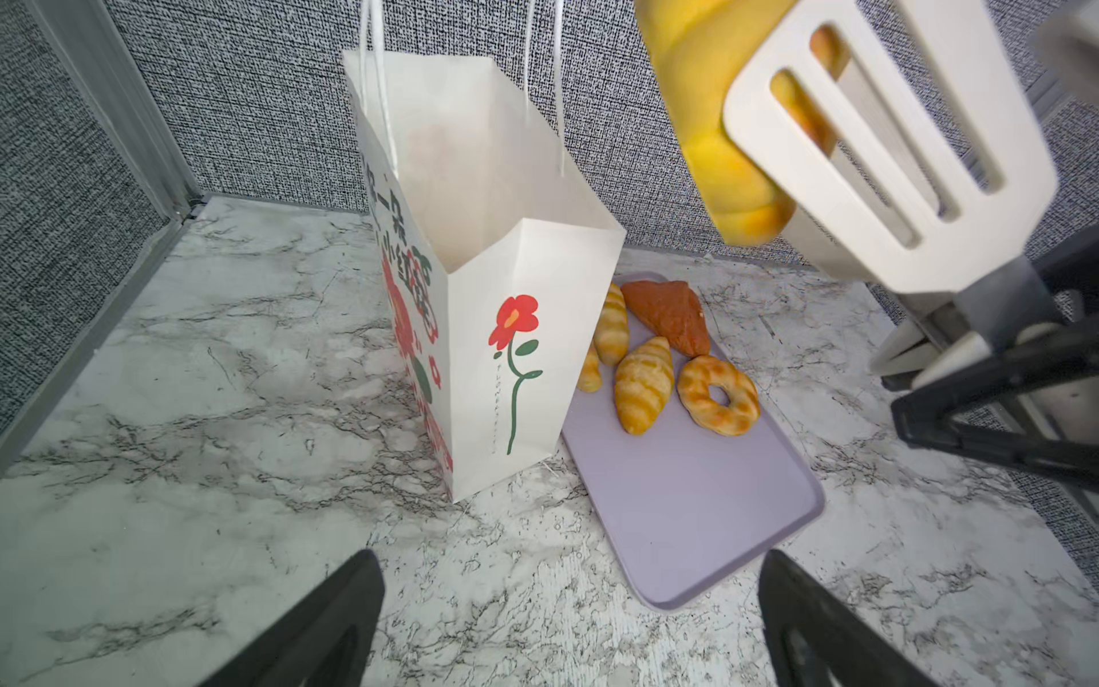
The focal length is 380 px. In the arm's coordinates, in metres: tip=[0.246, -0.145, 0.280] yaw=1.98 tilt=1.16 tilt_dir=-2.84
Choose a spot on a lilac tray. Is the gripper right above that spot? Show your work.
Lilac tray: pixel (700, 497)
Going straight down, the gripper lands at: (482, 652)
Gap right in the picture ≈ 0.217 m
Gap up in the picture ≈ 0.128 m
Picture right, in the arm's axes = (cos(yaw), sin(yaw)) = (cos(1.98), sin(1.98)) = (-0.398, 0.917)
Picture up, in the arm's axes = (-sin(yaw), cos(yaw)) = (-0.917, -0.398)
Move = gap right · picture right + gap up · picture up = 0.217 · (-0.398, 0.917) + 0.128 · (-0.917, -0.398) = (-0.204, 0.148) m
Goal = tip + move = (0.246, -0.145) + (-0.204, 0.148) = (0.042, 0.003) m
Length of the move = √((-0.204)² + 0.148²) = 0.252 m
Lined up (within 0.02 m)? 0.252 ≥ 0.02, so no
